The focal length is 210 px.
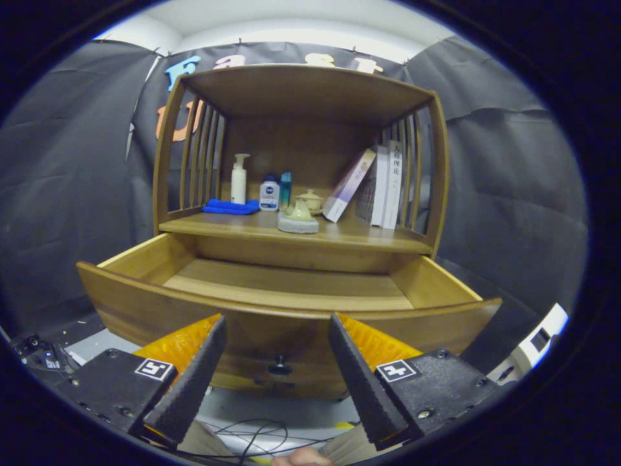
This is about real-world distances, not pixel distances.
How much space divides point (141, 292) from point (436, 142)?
1.756 feet

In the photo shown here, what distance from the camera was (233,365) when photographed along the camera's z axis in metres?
0.152

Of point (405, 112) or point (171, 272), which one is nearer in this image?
point (171, 272)

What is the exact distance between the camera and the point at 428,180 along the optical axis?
3.336ft

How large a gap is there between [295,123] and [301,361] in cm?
72.2

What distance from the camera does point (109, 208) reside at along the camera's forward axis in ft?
2.305

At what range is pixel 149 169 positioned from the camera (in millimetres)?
852

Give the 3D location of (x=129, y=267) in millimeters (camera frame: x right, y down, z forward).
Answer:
(-267, 60, 218)

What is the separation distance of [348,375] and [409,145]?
553 millimetres

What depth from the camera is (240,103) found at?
461 mm

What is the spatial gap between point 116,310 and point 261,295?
0.248m

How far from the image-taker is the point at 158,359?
0.203ft

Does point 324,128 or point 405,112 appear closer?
point 405,112

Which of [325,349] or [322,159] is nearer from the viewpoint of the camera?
[325,349]

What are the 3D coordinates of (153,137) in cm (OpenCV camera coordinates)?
(-85.7, -63.9, 79.9)

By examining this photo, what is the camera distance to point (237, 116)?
57.0cm

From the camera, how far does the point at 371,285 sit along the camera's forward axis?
0.438 m
